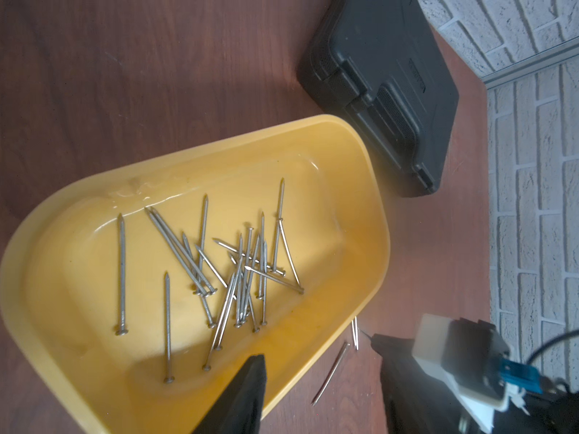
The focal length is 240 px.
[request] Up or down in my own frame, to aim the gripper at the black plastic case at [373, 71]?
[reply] up
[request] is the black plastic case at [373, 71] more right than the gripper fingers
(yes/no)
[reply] yes
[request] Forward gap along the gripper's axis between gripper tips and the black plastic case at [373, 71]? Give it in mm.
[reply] 222 millimeters
